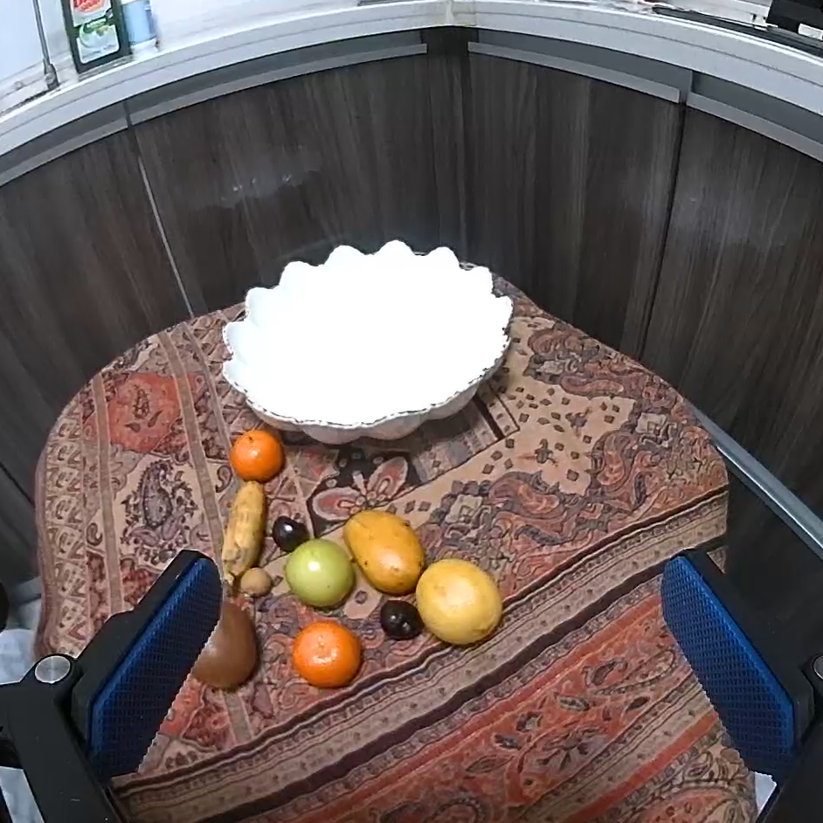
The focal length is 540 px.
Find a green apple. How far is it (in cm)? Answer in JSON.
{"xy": [318, 573], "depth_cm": 35.3}
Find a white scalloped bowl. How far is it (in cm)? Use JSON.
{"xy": [381, 344], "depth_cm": 57.9}
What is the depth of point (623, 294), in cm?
58.1
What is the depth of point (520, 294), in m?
0.650
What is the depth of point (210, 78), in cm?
51.3
